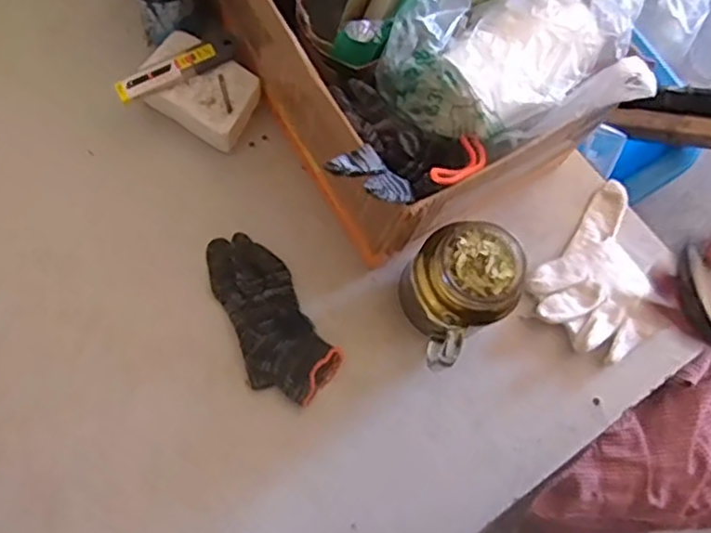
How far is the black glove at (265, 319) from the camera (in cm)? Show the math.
Edges: (212, 239), (313, 398)
Physical size ~ 17.7 cm
Apparent size = sqrt((313 - 212)**2 + (398 - 239)**2) = 188 px
Focal length ~ 640 px
Distance from the camera = focal length * physical size / apparent size = 640 * 17.7 / 188 = 60.3 cm
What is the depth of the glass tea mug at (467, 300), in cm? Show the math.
Edges: (412, 325), (513, 234)
Physical size ~ 11.7 cm
Apparent size = sqrt((513 - 412)**2 + (325 - 234)**2) = 136 px
Distance from the camera = focal length * physical size / apparent size = 640 * 11.7 / 136 = 55.1 cm
